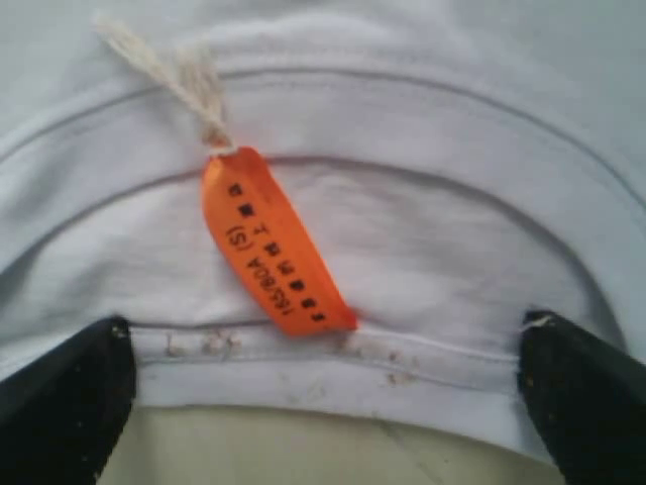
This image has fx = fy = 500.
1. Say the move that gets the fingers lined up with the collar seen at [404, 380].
1.9 centimetres right; 0.9 centimetres down.
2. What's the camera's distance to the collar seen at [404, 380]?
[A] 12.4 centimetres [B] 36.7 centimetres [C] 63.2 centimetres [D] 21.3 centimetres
A
